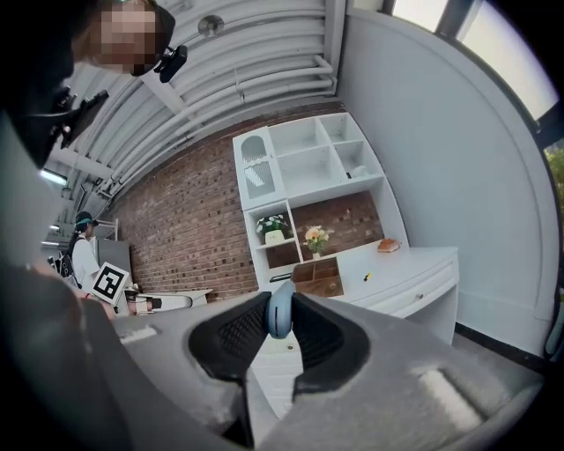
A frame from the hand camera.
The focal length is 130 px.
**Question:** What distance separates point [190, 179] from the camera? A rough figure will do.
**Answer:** Point [190, 179] sits about 1326 millimeters away.

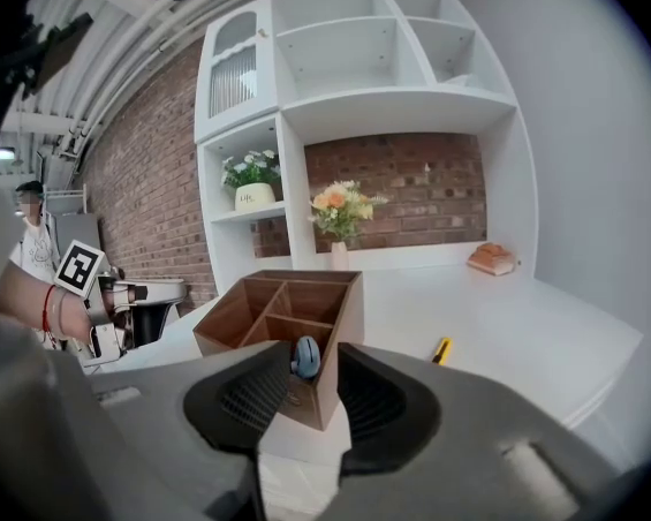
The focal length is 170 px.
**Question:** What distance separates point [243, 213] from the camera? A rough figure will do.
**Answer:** Point [243, 213] sits about 437 millimeters away.

